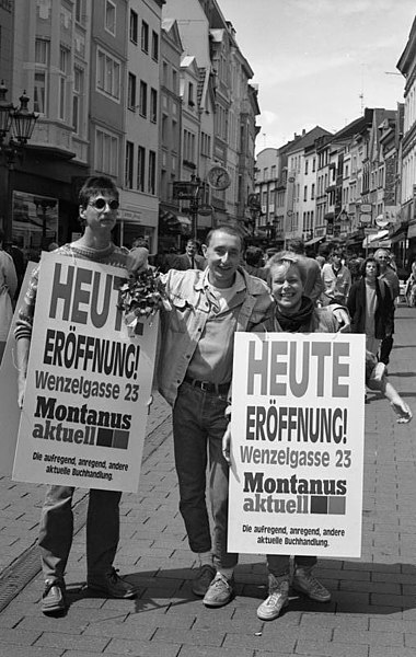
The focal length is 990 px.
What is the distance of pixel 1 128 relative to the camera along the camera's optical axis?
55.1 feet

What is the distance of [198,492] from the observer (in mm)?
4934

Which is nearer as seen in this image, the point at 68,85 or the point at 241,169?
the point at 68,85

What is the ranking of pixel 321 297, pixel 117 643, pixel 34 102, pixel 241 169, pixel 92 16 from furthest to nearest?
pixel 241 169, pixel 92 16, pixel 34 102, pixel 321 297, pixel 117 643

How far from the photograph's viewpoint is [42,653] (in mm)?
4156

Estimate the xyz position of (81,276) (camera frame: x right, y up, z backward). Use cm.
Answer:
(-61, 25, -478)

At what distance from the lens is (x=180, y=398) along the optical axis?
16.0 ft

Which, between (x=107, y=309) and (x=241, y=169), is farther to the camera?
(x=241, y=169)

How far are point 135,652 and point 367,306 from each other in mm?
8978

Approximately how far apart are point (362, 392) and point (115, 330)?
1233 mm

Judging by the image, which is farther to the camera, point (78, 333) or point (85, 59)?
point (85, 59)

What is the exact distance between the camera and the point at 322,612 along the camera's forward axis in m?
4.75

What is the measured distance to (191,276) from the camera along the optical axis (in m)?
4.95

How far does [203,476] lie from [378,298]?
8.16 meters

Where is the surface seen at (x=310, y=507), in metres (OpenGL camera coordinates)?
(0.49, -0.86, -4.72)

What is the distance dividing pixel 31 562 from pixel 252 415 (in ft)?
5.26

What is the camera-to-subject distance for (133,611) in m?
4.71

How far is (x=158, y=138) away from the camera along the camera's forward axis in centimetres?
4297

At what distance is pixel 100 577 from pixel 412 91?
5758cm

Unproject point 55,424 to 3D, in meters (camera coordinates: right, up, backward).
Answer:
(-0.74, -0.47, -4.79)

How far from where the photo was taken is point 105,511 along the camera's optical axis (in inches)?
193

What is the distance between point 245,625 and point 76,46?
2792cm

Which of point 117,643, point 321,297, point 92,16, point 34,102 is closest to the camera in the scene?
point 117,643
